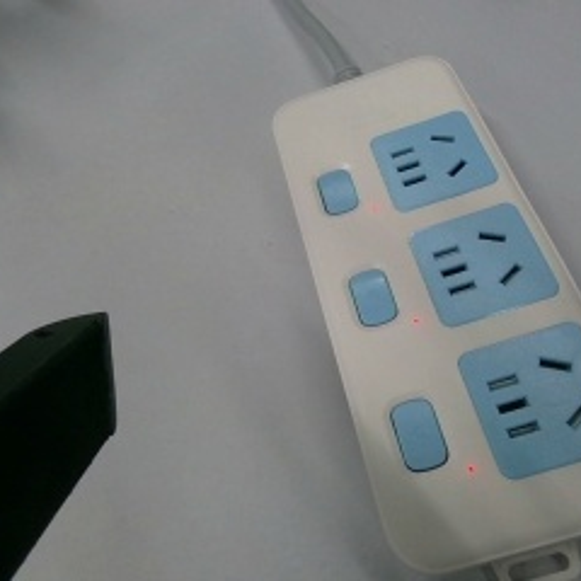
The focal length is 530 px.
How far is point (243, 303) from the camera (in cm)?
19.7
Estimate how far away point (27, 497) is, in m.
0.069
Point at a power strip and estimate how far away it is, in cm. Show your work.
Position in the image: (458, 328)
Edges: (335, 352), (570, 274)
Apparent size = √((570 − 335)² + (352 − 274)²) = 248 px
Physical size ≈ 6.8 cm
Distance from the camera = focal length × physical size ÷ apparent size = 530 × 6.8 ÷ 248 = 14.5 cm
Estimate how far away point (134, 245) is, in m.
0.222
